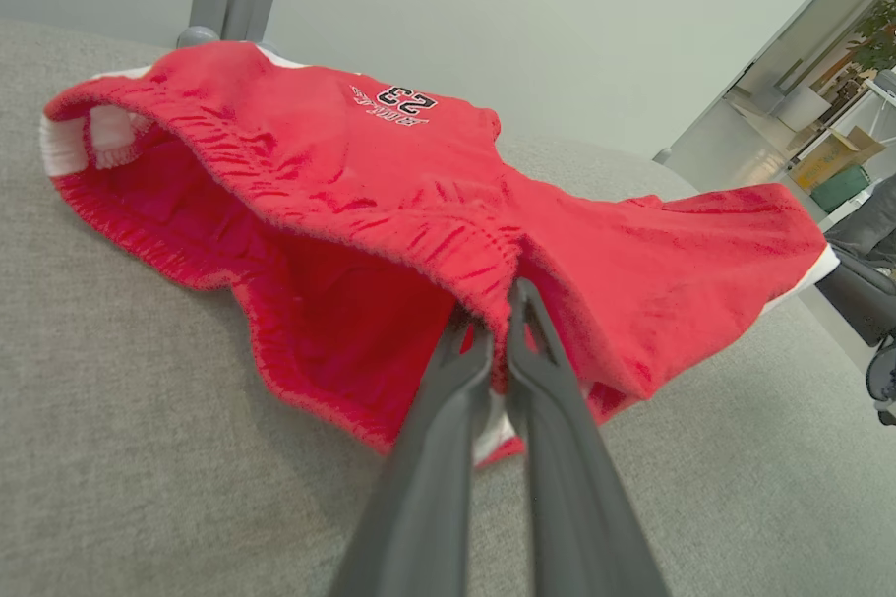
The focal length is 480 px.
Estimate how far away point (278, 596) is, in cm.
12.6
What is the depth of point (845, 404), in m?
0.42
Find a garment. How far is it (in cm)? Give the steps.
Pixel: (325, 165)
Endpoints: (49, 176), (714, 353)
Span in pixels = √((714 - 49)² + (353 - 176)²) = 688 px
True span ≈ 26.0 cm
Distance from the camera = focal length · true span / span in pixels = 480 · 26.0 / 688 = 18.1 cm
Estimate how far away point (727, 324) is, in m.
0.21
